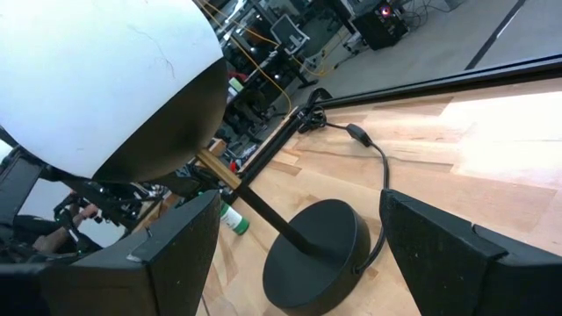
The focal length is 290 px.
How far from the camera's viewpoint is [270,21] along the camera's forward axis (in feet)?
13.839

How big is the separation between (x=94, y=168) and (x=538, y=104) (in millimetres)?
419

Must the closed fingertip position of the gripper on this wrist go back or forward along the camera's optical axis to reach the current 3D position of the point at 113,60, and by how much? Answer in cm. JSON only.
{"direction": "forward", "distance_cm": 10.3}

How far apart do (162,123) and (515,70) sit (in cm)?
38.8

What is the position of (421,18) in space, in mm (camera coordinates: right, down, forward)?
(1719, -1696, 3430)

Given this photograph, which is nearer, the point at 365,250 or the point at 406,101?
the point at 365,250

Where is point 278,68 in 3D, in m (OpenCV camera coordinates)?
(-0.019, -1.379, 4.381)

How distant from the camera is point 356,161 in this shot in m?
0.462

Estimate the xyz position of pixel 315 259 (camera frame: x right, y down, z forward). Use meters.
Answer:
(0.042, 0.117, 0.333)

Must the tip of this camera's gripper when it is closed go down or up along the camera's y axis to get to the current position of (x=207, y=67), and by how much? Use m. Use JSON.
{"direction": "up", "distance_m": 0.099}

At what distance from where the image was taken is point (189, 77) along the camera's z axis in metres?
0.246

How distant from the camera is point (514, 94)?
1.052 ft

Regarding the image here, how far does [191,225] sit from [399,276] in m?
0.251

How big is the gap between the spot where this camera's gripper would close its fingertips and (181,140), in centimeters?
18.8

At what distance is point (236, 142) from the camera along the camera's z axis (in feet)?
13.861

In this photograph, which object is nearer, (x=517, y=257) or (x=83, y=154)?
(x=517, y=257)

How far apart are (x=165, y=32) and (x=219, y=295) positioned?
0.421 metres

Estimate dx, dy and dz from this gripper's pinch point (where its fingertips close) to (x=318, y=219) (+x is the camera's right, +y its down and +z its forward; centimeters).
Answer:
(4.1, 6.2, 27.4)

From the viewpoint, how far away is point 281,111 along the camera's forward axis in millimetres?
4794

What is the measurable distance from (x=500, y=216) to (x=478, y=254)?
0.737ft

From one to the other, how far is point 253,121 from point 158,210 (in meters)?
2.693

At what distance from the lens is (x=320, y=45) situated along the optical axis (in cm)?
464.0

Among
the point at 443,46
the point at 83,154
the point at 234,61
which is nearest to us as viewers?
the point at 83,154

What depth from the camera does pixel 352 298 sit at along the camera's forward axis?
287 millimetres

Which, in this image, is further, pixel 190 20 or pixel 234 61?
pixel 234 61

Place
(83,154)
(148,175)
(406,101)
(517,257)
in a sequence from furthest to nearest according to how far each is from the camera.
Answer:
1. (406,101)
2. (148,175)
3. (83,154)
4. (517,257)

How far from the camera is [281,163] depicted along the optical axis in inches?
28.41
